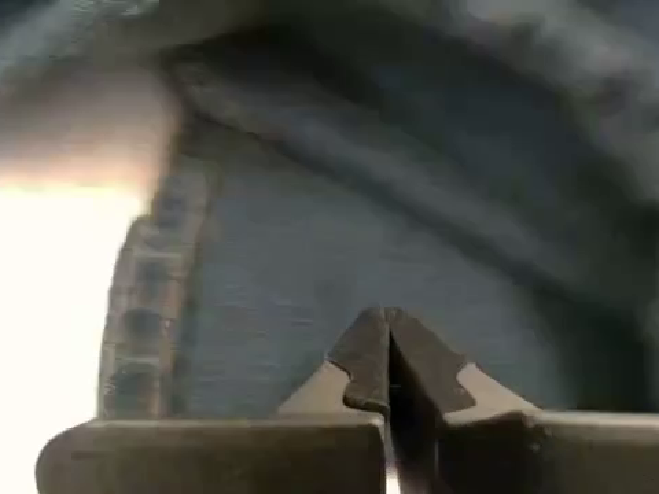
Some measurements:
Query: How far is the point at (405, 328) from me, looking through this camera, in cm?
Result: Approximately 9 cm
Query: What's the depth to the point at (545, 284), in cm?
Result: Approximately 20 cm
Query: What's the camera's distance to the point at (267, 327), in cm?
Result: Approximately 16 cm
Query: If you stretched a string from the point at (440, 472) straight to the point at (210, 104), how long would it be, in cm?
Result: Approximately 16 cm
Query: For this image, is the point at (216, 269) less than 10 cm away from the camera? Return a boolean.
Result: False
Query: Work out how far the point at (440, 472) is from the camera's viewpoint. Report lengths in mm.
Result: Approximately 62 mm
